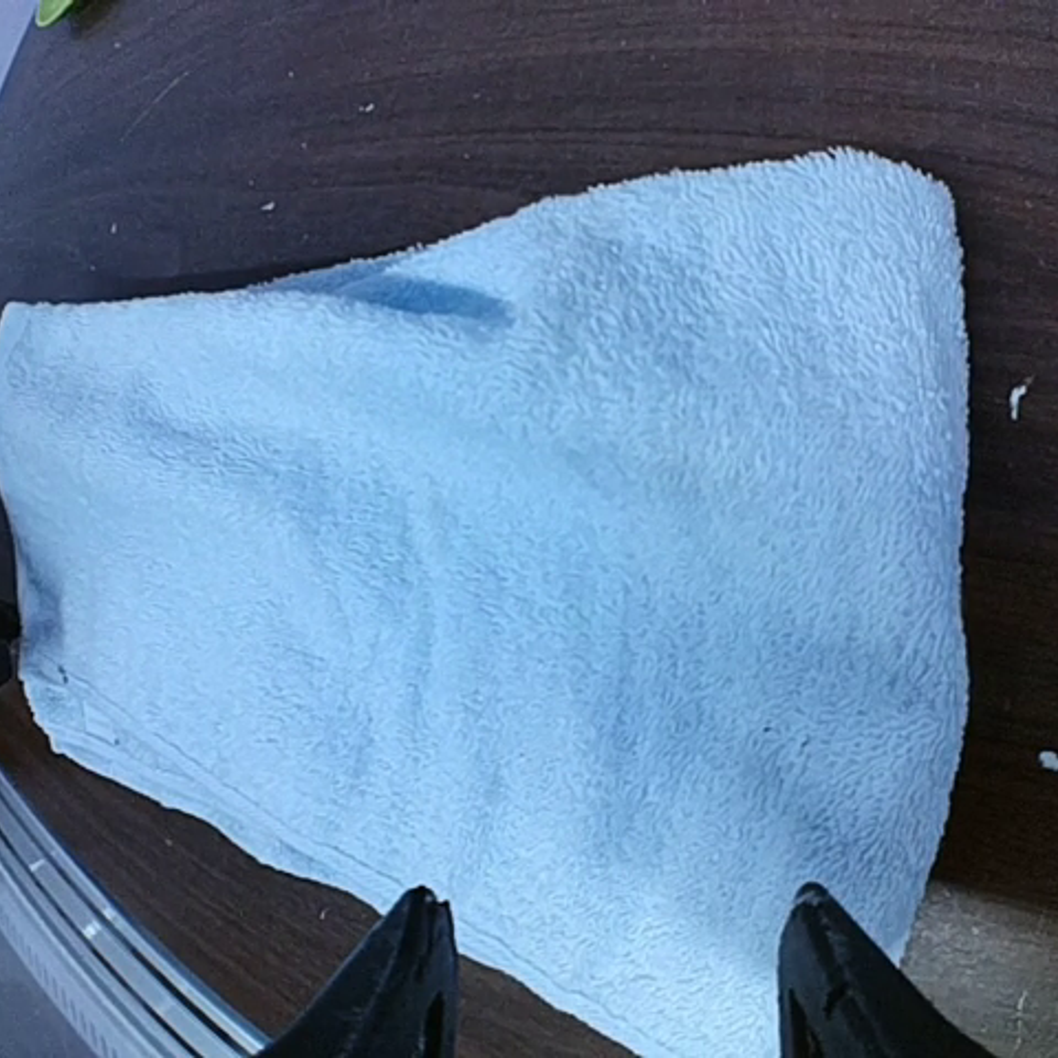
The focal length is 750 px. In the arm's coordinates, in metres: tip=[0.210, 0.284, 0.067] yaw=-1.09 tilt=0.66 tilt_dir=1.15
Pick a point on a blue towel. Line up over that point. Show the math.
Blue towel: pixel (503, 574)
Going straight down, the gripper lands at: (702, 845)
Gap right in the image: about -0.042 m
Gap up in the image: about 0.050 m
Image right, in the arm's axes = (cos(yaw), sin(yaw)) = (cos(-1.09), sin(-1.09)) = (0.462, -0.887)
Image up, in the arm's axes = (-sin(yaw), cos(yaw)) = (0.887, 0.462)
Move = gap right * image right + gap up * image up = -0.042 * (0.462, -0.887) + 0.050 * (0.887, 0.462) = (0.025, 0.060) m
Target = tip + move = (0.210, 0.284) + (0.025, 0.060) = (0.235, 0.344) m
Distance to move = sqrt(0.025^2 + 0.060^2) = 0.065 m
Already lined up (within 0.02 m)? 0.065 >= 0.02, so no
